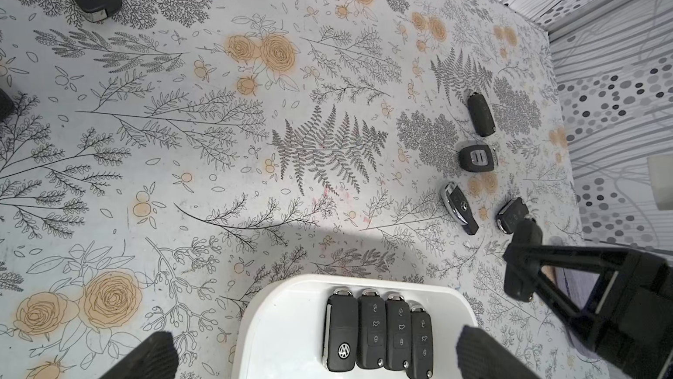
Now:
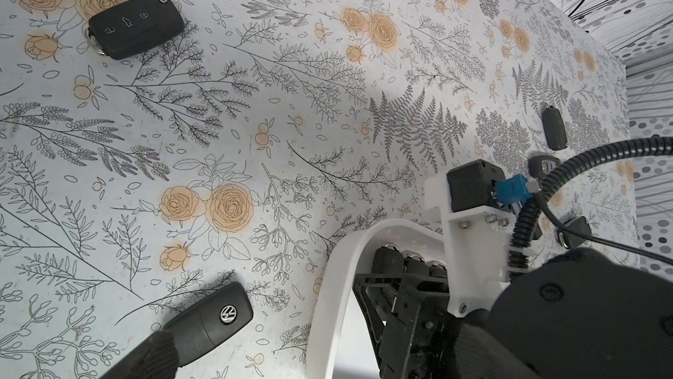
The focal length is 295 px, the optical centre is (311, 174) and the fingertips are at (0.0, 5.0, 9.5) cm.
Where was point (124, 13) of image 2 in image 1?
out of view
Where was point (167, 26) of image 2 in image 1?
out of view
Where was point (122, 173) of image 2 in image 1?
out of view
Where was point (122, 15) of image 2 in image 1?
out of view
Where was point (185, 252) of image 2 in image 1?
[57, 368]
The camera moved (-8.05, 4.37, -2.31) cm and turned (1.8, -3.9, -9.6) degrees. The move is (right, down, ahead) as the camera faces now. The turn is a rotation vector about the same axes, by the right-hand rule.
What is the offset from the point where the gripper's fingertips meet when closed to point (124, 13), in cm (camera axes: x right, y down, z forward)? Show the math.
Same point in image 1: out of view, so can't triangulate
Estimated depth ~ 22.6 cm
Right of the camera ~ -14.4 cm
Down from the camera ~ -11.6 cm
Offset = (right, down, depth) - fingertips = (-14.4, -11.6, 22.6) - (0.0, 5.0, 9.5) = (-14.4, -16.6, 13.1) cm
Between the fingers? no
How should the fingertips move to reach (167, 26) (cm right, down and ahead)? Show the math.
Same point in image 1: out of view, so can't triangulate
Estimated depth ~ 23.9 cm
Right of the camera ~ -11.7 cm
Down from the camera ~ -11.2 cm
Offset = (right, down, depth) - fingertips = (-11.7, -11.2, 23.9) - (0.0, 5.0, 9.5) = (-11.7, -16.2, 14.4) cm
Between the fingers? no
